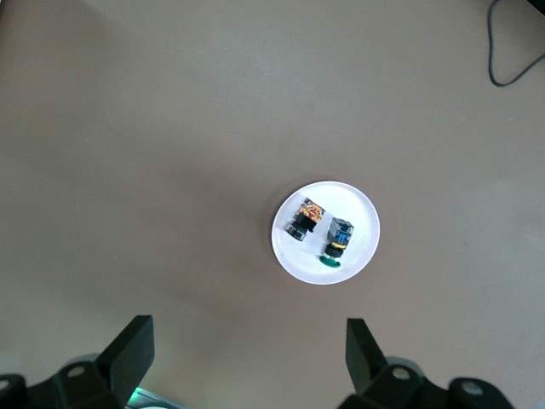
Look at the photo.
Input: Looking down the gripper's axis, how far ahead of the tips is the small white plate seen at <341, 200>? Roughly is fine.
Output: 40 cm
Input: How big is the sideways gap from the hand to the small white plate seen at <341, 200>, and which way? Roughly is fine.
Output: Right: 13 cm
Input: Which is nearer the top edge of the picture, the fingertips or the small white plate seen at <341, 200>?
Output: The small white plate seen at <341, 200>
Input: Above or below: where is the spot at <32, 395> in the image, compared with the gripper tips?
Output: Below
